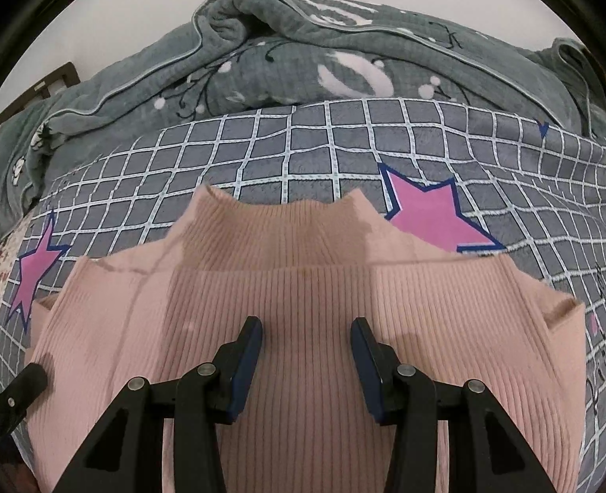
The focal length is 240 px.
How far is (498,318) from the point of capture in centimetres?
10.9

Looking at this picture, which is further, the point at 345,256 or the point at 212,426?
the point at 345,256

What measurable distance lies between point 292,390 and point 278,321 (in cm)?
3.7

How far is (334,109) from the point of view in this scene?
9.56 inches

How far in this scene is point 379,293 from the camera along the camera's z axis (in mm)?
129

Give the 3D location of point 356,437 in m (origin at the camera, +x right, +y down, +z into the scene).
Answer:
(0.023, 0.083, 0.081)

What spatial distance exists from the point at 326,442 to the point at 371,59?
35.9 cm

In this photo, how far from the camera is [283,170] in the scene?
209 mm

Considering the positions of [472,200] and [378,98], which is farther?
[378,98]

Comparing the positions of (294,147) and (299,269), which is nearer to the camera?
(299,269)

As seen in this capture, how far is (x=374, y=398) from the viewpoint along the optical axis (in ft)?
0.226

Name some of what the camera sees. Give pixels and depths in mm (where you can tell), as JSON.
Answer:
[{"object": "grey checked bedspread", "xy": [302, 143], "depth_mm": 225}, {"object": "wooden headboard", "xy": [56, 79]}, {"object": "rumpled grey-green quilt", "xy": [341, 59], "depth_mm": 232}, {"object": "pink ribbed knit sweater", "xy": [302, 301], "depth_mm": 128}]

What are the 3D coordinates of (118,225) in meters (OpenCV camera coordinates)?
(-0.190, -0.025, 0.199)

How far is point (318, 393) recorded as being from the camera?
0.097m

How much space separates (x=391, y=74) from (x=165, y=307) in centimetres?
33.3

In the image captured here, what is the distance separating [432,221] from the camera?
0.577 ft

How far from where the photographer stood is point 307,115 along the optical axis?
0.246 m

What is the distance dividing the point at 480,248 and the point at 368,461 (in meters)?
0.168
